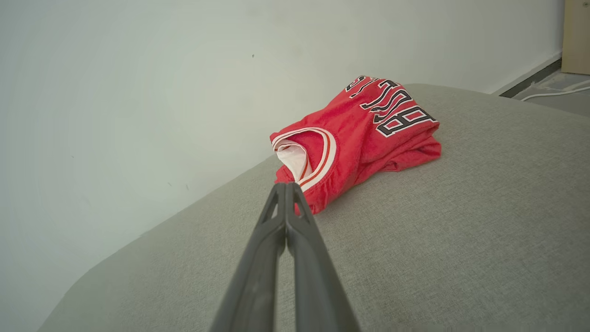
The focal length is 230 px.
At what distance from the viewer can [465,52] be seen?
1.917 ft

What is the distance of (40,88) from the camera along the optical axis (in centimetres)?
50.2

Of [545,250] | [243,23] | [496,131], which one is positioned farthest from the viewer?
[243,23]

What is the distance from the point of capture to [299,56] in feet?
1.812

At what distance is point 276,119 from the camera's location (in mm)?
613

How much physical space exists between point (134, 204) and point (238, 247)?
1.706ft

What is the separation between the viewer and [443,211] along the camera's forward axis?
0.658 feet

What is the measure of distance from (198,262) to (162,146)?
39.0 cm

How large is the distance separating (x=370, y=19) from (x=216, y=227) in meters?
0.580

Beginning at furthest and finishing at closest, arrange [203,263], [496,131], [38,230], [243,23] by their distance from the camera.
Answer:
[38,230], [243,23], [203,263], [496,131]

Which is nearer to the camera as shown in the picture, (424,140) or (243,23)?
(424,140)

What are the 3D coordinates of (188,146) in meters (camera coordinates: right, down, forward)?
(-0.289, -0.100, 0.621)

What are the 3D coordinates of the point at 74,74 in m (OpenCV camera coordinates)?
(-0.506, -0.251, 0.505)

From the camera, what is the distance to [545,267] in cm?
13.3

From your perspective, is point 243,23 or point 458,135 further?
point 243,23

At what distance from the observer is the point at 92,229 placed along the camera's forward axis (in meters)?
0.699

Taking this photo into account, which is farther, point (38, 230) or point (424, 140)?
point (38, 230)

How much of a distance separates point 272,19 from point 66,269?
3.339 feet

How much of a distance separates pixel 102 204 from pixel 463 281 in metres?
0.858

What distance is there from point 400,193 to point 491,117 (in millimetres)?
137

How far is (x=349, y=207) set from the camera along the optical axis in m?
0.266

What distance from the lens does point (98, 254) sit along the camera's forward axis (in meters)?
0.742

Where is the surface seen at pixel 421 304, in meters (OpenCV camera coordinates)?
(0.094, 0.089, 0.163)
